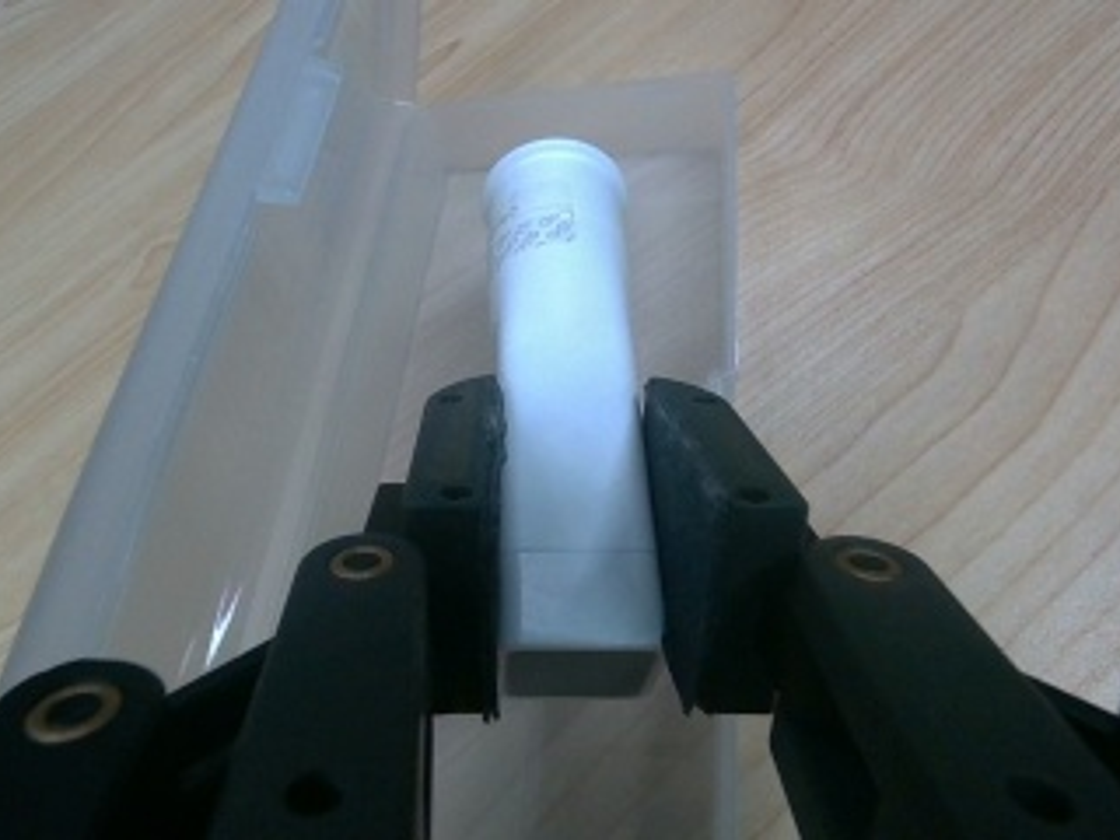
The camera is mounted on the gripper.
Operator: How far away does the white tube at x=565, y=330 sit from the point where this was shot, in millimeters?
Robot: around 109 millimeters
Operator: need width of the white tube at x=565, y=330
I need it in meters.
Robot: around 0.018 meters
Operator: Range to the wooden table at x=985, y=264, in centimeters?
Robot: around 14.5 centimeters
